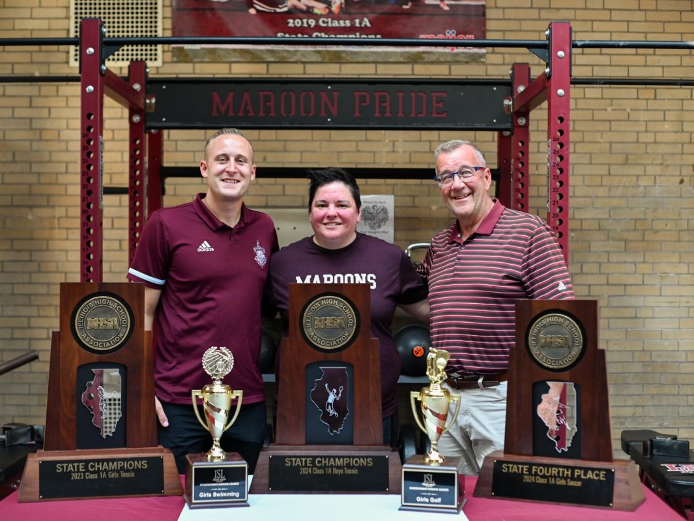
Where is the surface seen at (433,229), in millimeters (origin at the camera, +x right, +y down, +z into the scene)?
(631, -228, 5009)

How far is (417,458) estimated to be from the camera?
180 cm

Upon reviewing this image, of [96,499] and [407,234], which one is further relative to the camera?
[407,234]

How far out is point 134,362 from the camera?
189 centimetres

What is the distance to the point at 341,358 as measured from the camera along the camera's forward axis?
6.24ft

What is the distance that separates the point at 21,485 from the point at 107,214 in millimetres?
3423

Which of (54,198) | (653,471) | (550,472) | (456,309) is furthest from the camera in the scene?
(54,198)

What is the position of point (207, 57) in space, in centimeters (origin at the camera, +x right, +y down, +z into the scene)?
(-101, -146, 494)

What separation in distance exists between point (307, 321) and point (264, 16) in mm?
3561

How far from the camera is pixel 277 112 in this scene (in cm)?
335

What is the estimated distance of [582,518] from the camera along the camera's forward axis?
5.52 ft

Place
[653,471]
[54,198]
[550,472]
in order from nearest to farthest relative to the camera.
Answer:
[550,472] < [653,471] < [54,198]

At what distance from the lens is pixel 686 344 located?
198 inches

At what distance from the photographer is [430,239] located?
4962mm

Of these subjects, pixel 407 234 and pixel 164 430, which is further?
pixel 407 234

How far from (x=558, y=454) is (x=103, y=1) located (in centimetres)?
454

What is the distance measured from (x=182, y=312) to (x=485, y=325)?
41.1 inches

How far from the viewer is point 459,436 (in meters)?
2.49

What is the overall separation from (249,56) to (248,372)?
10.4 ft

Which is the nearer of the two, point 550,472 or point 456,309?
point 550,472

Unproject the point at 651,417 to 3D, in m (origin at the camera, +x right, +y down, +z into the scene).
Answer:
(2.23, 1.15, 5.05)

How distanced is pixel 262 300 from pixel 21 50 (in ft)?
11.7

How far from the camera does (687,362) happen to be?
5032 millimetres
